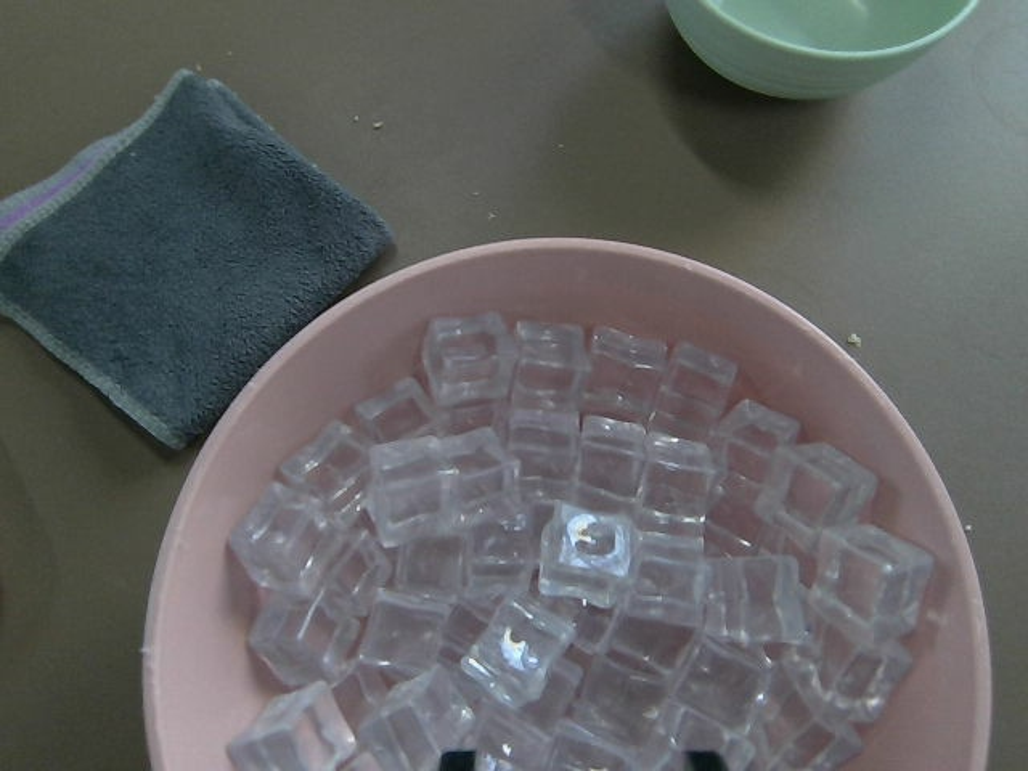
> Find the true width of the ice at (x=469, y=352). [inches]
1 inch.
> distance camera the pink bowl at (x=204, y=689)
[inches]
7 inches.
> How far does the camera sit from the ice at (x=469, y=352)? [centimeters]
23 centimeters.
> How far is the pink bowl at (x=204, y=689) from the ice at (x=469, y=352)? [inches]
5 inches.
